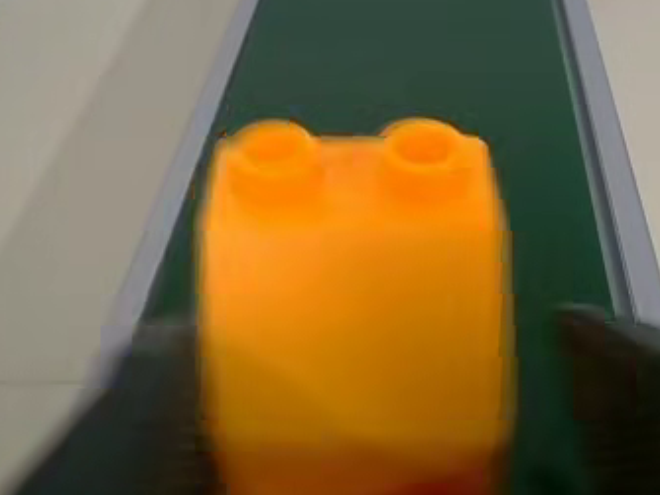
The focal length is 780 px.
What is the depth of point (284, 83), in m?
0.170
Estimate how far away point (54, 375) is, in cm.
21.6
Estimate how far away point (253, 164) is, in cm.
9.3
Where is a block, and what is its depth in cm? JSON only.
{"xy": [359, 383], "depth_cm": 9.0}
